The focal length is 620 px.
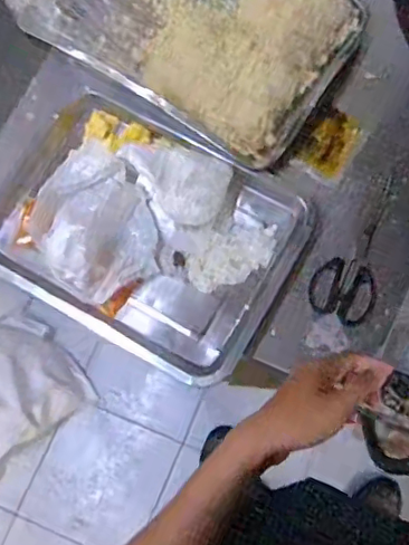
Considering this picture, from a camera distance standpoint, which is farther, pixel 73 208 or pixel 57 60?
pixel 57 60

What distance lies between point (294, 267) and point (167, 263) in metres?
0.15

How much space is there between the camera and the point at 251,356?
70.8 centimetres

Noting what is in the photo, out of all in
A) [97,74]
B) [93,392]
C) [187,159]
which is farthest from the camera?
[93,392]

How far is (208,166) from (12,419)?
42.25 inches

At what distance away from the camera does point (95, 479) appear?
1623 mm

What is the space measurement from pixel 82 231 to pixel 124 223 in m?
0.05

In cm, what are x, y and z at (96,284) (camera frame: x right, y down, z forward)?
(-12.2, 1.3, 72.7)

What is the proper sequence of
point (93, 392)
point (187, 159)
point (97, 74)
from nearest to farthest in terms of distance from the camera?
1. point (187, 159)
2. point (97, 74)
3. point (93, 392)

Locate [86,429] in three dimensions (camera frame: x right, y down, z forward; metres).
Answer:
(-0.296, 0.399, 1.613)

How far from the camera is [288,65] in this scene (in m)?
0.76

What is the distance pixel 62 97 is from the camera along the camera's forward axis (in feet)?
2.65

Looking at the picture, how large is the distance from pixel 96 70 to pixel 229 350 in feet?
1.29

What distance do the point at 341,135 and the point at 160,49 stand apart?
0.26m

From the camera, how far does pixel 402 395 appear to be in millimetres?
637

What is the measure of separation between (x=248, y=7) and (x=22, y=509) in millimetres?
1351

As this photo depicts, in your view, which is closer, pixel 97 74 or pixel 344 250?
pixel 344 250

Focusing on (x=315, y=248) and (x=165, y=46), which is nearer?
(x=315, y=248)

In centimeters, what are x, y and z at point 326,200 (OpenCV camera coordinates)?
(14.9, -8.7, 74.3)

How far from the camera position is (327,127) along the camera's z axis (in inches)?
31.16

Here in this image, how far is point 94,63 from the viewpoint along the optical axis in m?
0.80

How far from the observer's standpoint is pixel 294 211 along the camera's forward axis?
0.74 m

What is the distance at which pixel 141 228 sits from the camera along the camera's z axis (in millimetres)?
754
